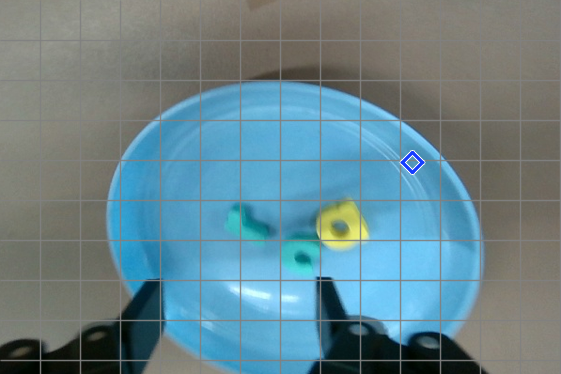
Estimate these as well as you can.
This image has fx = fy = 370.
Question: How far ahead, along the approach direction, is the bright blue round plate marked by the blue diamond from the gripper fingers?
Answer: 13 mm forward.

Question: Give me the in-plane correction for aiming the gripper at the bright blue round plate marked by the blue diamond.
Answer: Jog 81 mm right and 59 mm up.

